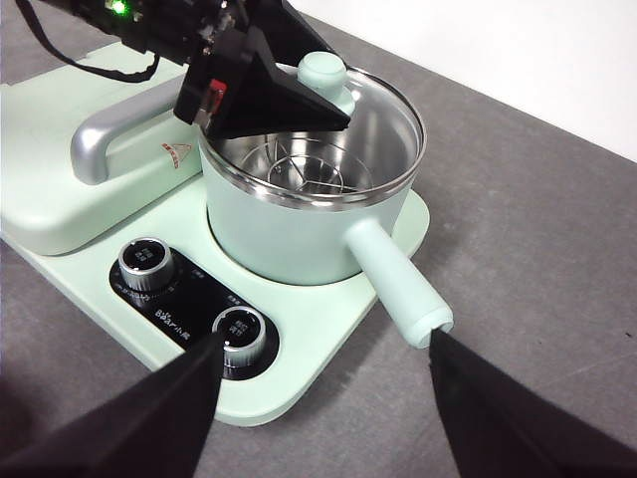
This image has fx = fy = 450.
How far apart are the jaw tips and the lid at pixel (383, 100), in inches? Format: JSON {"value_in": 10.0}
